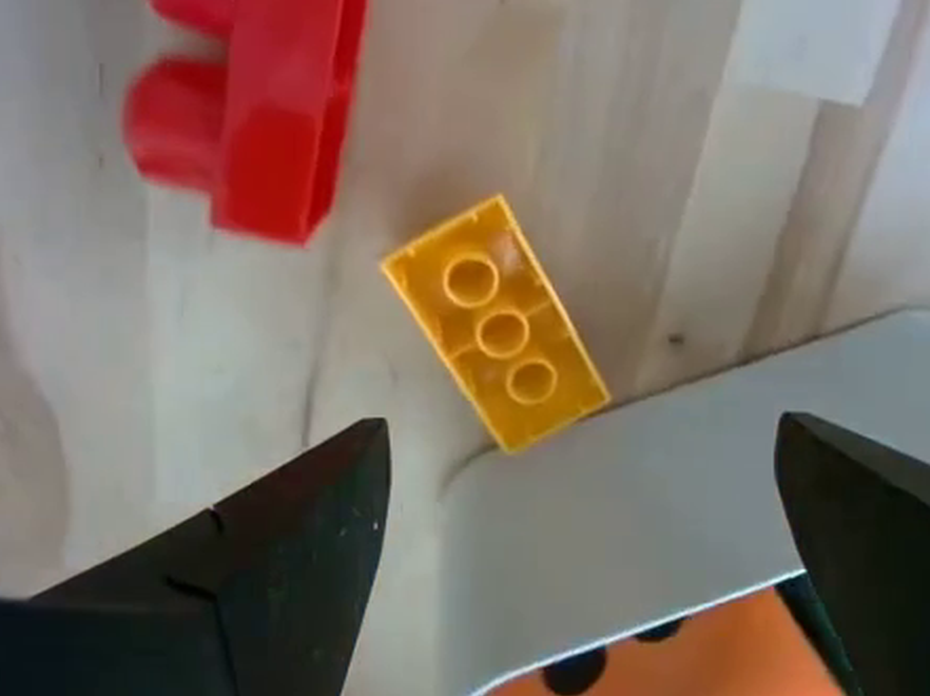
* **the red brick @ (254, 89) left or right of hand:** left
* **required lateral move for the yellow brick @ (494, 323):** left
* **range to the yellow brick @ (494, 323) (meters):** 0.169
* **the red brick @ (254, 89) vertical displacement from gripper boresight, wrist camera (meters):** up: 0.054
